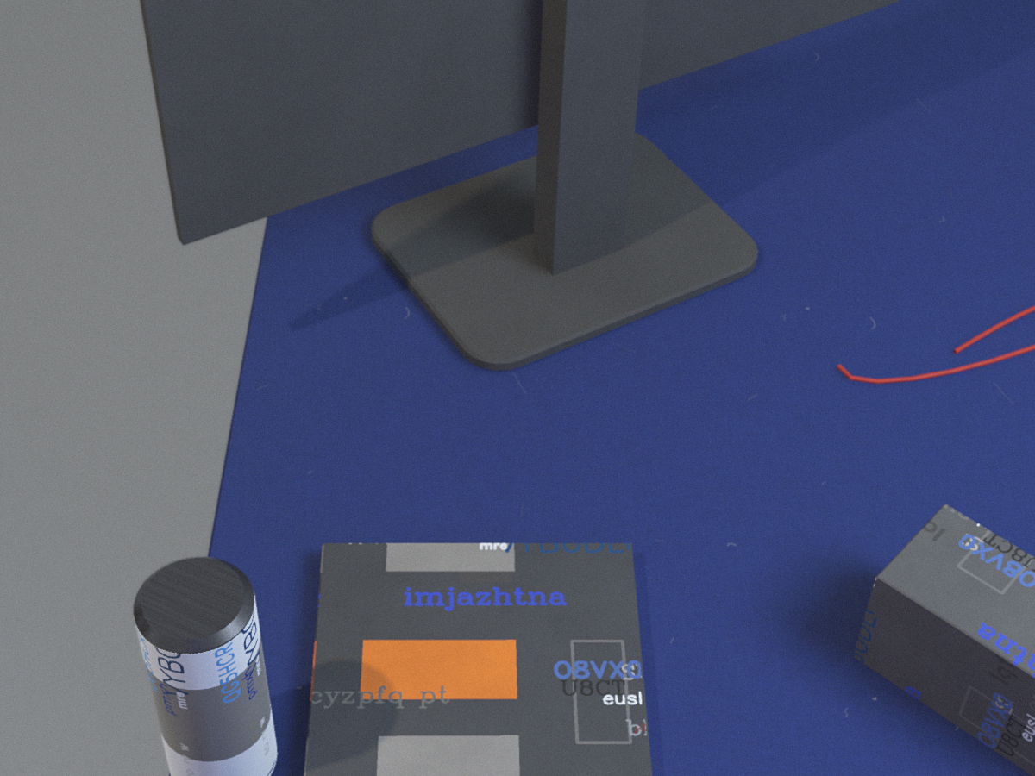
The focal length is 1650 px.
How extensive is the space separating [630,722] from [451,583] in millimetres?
126

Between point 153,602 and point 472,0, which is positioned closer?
point 153,602

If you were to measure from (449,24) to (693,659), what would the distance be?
374 mm

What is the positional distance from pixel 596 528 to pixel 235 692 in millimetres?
263

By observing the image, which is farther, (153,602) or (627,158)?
(627,158)

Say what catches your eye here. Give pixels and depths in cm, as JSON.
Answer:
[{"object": "can", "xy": [206, 668], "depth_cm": 72.2}]

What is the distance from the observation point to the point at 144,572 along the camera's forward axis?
2.043m

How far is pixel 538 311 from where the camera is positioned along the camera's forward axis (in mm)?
1045

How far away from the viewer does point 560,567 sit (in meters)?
0.898

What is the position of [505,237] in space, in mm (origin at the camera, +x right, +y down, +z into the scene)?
(-8, -100, 1095)

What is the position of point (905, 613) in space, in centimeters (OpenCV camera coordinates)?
(19.4, 11.3, 82.8)

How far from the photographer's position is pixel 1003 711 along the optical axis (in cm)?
81.7

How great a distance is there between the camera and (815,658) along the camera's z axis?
87.6 cm

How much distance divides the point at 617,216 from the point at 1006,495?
0.298 m

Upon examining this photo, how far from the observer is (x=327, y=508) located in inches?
37.04

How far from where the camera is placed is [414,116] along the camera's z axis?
3.133ft

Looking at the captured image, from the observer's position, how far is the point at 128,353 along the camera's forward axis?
7.588 feet

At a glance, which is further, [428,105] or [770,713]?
[428,105]
